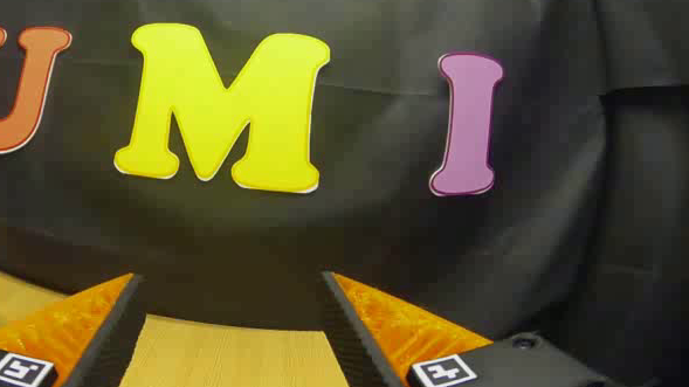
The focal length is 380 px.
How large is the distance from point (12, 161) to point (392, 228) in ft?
2.554

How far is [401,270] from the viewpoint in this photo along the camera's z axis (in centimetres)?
74.2

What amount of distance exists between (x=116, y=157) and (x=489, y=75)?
0.763 metres

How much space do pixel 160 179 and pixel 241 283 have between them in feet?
0.891

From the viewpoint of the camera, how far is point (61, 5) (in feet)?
1.679

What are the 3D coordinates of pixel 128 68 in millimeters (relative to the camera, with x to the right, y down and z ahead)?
(-396, -256, 570)

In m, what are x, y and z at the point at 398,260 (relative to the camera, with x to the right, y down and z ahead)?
(0.111, 0.151, 0.734)

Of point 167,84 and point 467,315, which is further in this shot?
point 467,315

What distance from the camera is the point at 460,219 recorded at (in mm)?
741

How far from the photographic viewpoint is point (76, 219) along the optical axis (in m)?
0.586

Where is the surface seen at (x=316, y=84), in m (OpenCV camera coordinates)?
(-0.046, -0.220, 0.646)

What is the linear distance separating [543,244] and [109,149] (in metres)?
0.958

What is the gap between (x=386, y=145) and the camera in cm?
68.6

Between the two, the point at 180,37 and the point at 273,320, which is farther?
the point at 273,320

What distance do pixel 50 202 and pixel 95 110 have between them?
235mm

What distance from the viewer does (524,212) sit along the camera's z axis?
2.529ft

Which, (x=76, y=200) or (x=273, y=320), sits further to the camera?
(x=273, y=320)

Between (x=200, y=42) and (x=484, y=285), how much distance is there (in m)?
0.825

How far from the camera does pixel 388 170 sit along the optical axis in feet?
2.270

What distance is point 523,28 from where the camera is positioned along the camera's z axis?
72.4 cm

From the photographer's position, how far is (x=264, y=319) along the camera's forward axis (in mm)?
718
